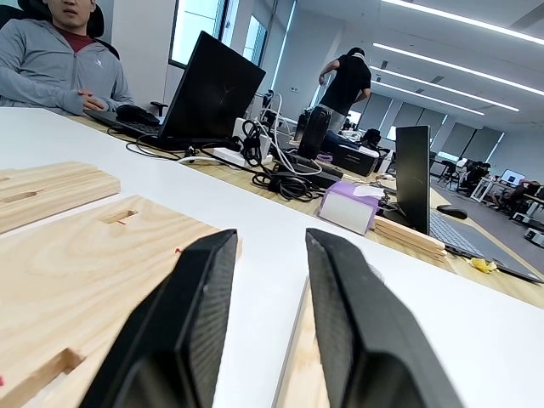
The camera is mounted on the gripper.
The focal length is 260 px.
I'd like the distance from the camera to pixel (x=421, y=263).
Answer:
Around 42.3 centimetres.
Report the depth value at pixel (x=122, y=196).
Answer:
Around 33.3 centimetres.
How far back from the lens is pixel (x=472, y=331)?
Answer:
Around 28.9 centimetres.
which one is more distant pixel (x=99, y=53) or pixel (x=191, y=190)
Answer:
Pixel (x=99, y=53).
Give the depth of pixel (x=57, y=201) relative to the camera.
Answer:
Around 25.4 centimetres.
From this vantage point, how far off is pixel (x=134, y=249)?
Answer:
Around 21.1 centimetres.
